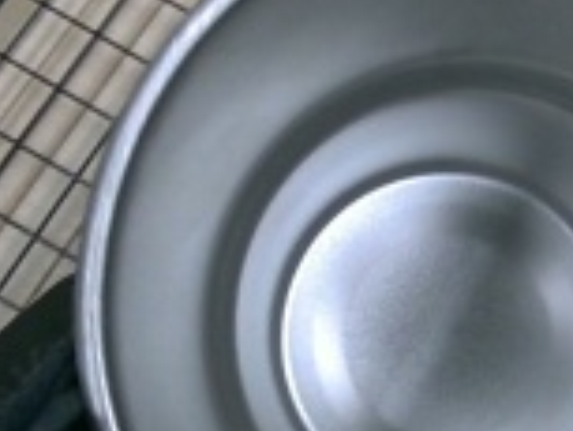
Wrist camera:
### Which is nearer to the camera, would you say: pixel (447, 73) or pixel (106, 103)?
Pixel (447, 73) is nearer.

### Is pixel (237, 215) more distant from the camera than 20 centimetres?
nope

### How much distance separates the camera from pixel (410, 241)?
Close to 9.7 centimetres.

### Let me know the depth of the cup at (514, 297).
It's roughly 9.5 centimetres from the lens.

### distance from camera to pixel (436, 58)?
That's 8.5 centimetres.

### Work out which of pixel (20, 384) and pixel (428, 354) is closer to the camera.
Pixel (20, 384), it seems.

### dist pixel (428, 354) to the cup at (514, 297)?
approx 1.2 centimetres

